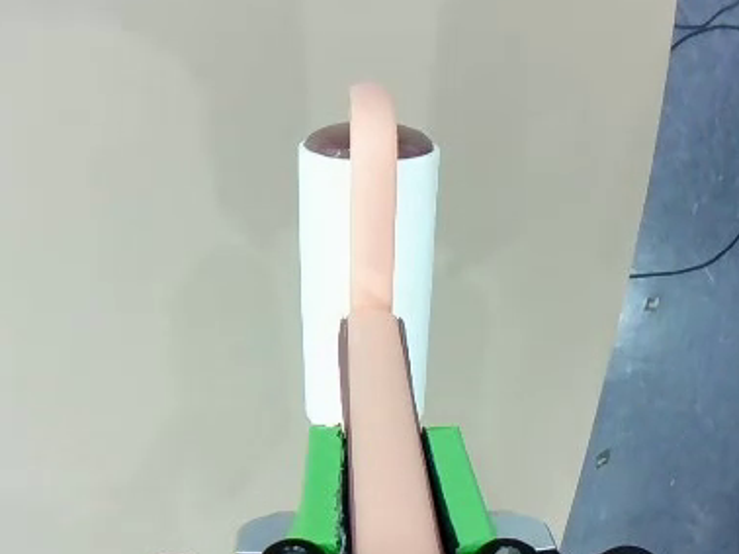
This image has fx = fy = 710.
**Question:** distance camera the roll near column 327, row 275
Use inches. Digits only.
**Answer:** 8.2

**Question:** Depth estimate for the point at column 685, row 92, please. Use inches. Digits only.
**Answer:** 43.4

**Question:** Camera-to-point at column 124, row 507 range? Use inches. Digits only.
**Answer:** 16.2

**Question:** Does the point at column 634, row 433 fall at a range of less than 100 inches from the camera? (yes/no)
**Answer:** yes

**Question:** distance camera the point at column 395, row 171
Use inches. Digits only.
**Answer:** 7.5

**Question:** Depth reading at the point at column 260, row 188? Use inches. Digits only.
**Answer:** 14.1

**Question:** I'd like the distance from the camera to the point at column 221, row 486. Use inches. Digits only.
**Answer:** 15.9

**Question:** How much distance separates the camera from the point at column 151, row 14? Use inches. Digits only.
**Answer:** 13.4

